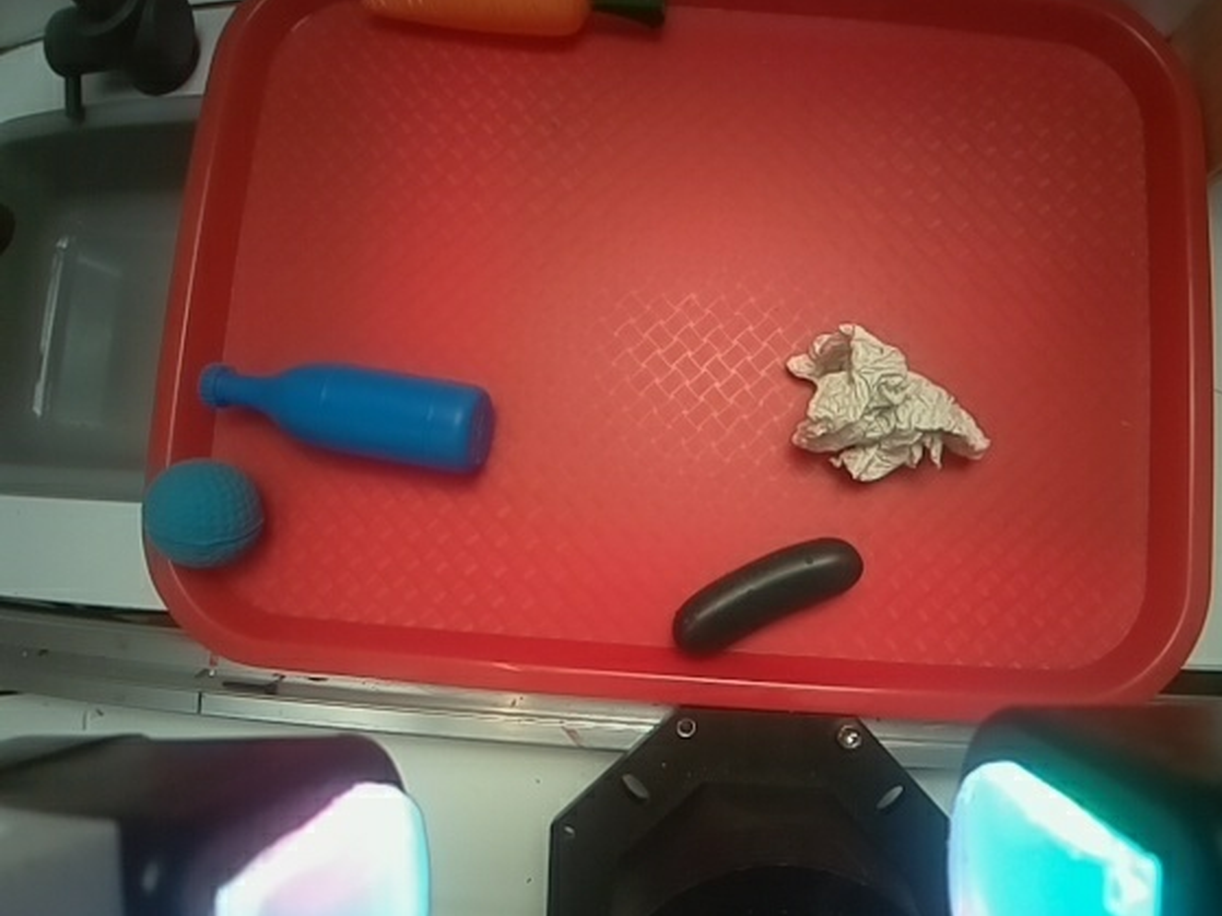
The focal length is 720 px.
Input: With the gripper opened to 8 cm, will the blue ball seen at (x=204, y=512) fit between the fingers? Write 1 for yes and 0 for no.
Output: 1
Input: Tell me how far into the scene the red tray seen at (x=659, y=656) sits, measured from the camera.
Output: about 27 cm
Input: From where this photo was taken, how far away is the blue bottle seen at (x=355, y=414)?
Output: about 26 cm
